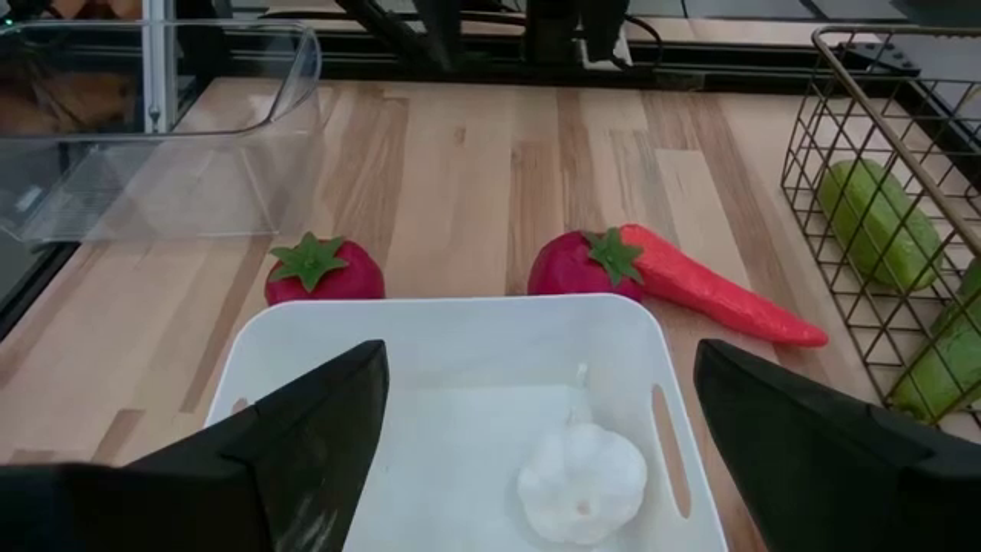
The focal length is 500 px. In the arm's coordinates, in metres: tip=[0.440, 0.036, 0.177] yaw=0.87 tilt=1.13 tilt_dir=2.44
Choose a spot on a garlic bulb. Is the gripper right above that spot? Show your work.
Garlic bulb: pixel (583, 479)
Going straight down, the gripper lands: below the picture
Offset right in the picture ≈ 0.028 m
Offset up in the picture ≈ 0.024 m
Picture right, in the arm's axes = (cos(yaw), sin(yaw)) = (cos(0.87), sin(0.87)) = (0.645, 0.764)
Picture up, in the arm's axes = (-sin(yaw), cos(yaw)) = (-0.764, 0.645)
Move = offset right × picture right + offset up × picture up = 0.028 × (0.645, 0.764) + 0.024 × (-0.764, 0.645) = (0.000, 0.037) m
Goal = tip + move = (0.440, 0.036) + (0.000, 0.037) = (0.440, 0.073) m
Length of the move = √(0.000² + 0.037²) = 0.037 m
Lined up (within 0.02 m)? 0.037 ≥ 0.02, so no
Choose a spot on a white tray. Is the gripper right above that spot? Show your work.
White tray: pixel (462, 328)
Going straight down, the gripper lands: below the picture
Offset right in the picture ≈ -0.028 m
Offset up in the picture ≈ 0.100 m
Picture right, in the arm's axes = (cos(yaw), sin(yaw)) = (cos(0.87), sin(0.87)) = (0.645, 0.764)
Picture up, in the arm's axes = (-sin(yaw), cos(yaw)) = (-0.764, 0.645)
Move = offset right × picture right + offset up × picture up = -0.028 × (0.645, 0.764) + 0.100 × (-0.764, 0.645) = (-0.094, 0.043) m
Goal = tip + move = (0.440, 0.036) + (-0.094, 0.043) = (0.346, 0.079) m
Length of the move = √((-0.094)² + 0.043²) = 0.103 m
Lined up (within 0.02 m)? 0.103 ≥ 0.02, so no
